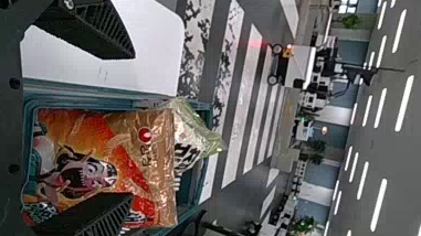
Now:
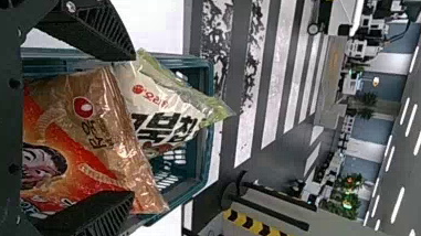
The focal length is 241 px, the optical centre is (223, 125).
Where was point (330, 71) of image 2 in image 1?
[286, 118]
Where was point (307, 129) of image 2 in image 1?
[264, 171]
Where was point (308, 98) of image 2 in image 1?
[266, 141]
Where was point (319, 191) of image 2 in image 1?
[275, 234]
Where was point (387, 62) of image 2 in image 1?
[333, 114]
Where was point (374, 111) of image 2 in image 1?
[323, 157]
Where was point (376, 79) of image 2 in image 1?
[324, 128]
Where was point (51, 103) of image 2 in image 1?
[121, 130]
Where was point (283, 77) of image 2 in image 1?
[245, 120]
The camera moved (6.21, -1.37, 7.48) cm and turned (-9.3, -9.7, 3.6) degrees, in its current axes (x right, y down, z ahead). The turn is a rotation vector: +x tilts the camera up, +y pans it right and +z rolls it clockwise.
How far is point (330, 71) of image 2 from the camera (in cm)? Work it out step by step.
Same point in image 1: (286, 118)
Lens distortion: small
Without the rotation = (286, 118) rotated by (9.3, 9.7, -3.6) degrees = (332, 71)
Disparity in x = 332 − 330 = 2 px, too small to triangulate
Depth ≈ 633.9 cm
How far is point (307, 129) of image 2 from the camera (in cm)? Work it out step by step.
Same point in image 1: (264, 171)
Lens distortion: small
Without the rotation = (264, 171) rotated by (9.3, 9.7, -3.6) degrees = (308, 128)
Disparity in x = 308 − 307 = 1 px, too small to triangulate
Depth ≈ 578.5 cm
